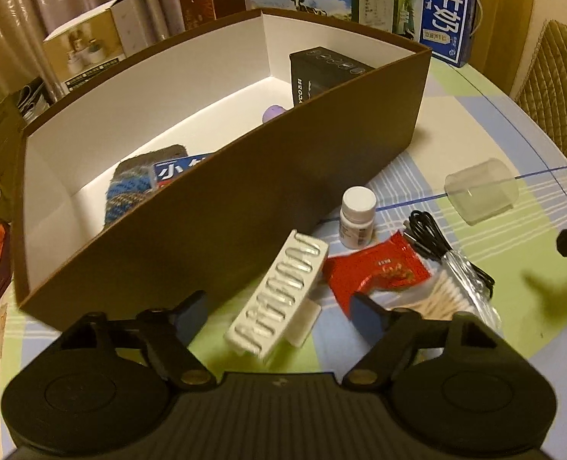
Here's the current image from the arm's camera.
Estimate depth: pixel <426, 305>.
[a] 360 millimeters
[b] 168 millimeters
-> [b]
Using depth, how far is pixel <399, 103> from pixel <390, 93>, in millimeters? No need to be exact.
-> 27 millimeters
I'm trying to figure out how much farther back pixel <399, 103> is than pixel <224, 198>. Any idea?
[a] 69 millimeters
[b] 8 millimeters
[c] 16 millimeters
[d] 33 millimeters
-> [a]
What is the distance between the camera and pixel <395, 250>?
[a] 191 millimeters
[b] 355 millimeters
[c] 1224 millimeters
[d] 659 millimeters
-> [a]
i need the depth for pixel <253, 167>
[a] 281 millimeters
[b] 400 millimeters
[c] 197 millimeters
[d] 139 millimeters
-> [d]
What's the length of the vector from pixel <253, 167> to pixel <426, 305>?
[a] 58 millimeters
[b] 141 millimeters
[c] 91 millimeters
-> [b]
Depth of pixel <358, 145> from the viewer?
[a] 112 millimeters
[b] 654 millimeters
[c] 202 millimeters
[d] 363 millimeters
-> [c]
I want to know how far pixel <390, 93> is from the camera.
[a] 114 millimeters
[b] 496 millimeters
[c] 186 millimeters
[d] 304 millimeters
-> [c]
